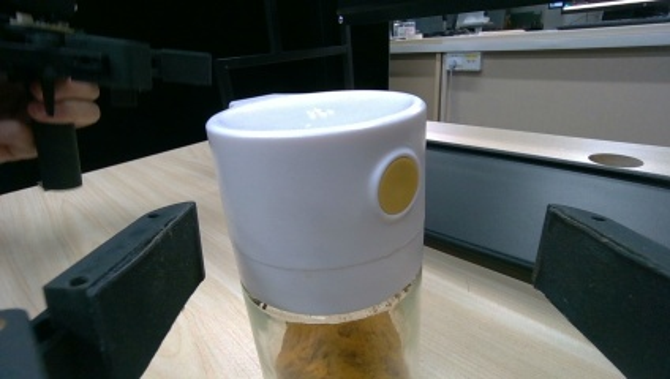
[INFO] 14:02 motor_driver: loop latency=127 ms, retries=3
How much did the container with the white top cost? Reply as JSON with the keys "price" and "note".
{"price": null, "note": "The photo doesn't show what it cost, so I can't tell."}
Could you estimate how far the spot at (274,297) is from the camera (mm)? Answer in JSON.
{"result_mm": 93}
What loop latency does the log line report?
127 ms
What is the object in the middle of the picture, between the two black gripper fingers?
a jar with a white lid
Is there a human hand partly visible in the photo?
Yes, part of a hand can be seen at the left edge.
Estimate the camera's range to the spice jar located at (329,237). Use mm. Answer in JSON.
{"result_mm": 80}
